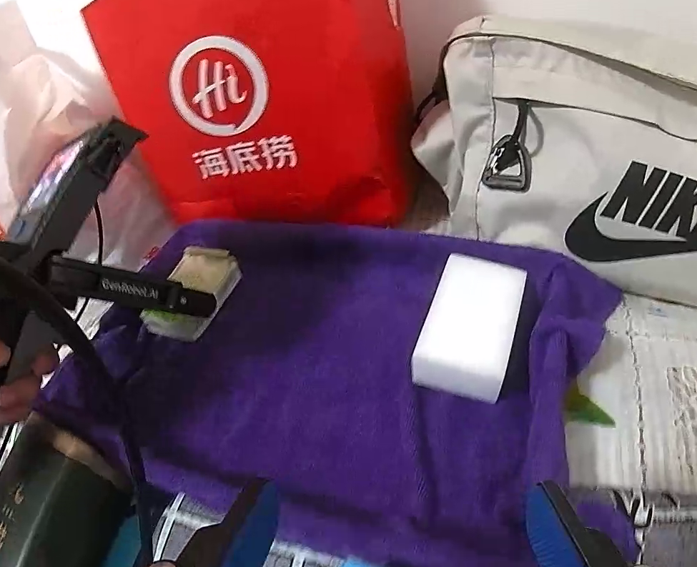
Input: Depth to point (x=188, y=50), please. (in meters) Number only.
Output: 0.281
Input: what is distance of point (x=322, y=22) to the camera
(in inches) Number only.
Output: 9.9
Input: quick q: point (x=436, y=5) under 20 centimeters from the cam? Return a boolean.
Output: False
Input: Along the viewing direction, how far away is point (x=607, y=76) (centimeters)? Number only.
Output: 22.4
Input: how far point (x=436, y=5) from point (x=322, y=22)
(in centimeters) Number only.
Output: 14.4
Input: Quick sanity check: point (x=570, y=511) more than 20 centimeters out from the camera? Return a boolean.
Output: False
